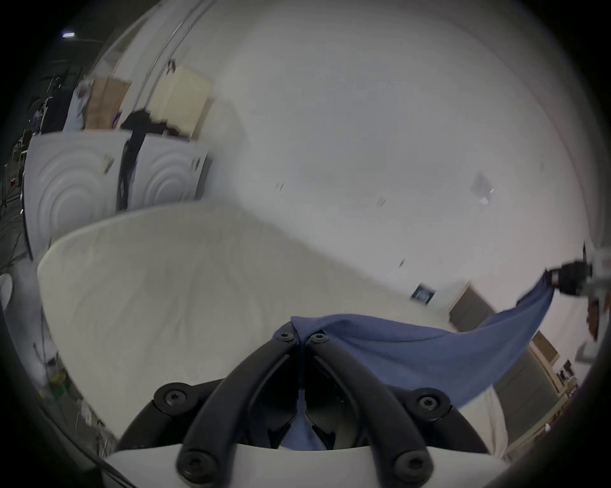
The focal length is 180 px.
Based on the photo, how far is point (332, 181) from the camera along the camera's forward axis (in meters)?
1.087

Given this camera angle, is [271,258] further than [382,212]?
No

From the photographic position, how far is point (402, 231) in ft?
3.517

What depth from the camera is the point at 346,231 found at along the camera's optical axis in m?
1.150

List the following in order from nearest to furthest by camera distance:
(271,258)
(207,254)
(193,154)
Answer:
(207,254)
(271,258)
(193,154)

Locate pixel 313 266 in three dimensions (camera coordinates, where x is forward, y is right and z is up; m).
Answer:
(0.923, 0.041, -0.109)

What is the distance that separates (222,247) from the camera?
69.3 centimetres

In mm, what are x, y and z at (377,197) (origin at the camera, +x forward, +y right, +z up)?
(1055, 448, 296)

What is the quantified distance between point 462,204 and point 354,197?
2.592 feet

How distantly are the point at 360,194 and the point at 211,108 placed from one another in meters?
1.395

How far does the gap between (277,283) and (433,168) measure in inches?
45.42

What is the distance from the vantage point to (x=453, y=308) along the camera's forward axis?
3.272 feet

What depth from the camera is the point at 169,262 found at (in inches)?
18.46

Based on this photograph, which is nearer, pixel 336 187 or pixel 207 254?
pixel 207 254

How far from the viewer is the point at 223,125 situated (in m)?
1.118

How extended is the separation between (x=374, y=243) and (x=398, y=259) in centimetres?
20.8

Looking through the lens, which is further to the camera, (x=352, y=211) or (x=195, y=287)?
(x=352, y=211)

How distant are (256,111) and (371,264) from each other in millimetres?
1357

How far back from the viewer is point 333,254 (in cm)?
120.7

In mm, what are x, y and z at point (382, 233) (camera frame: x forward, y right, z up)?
(1105, 496, 73)

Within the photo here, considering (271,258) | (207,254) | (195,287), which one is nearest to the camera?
(195,287)

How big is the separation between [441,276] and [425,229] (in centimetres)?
39.6

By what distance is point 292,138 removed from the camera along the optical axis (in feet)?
3.475
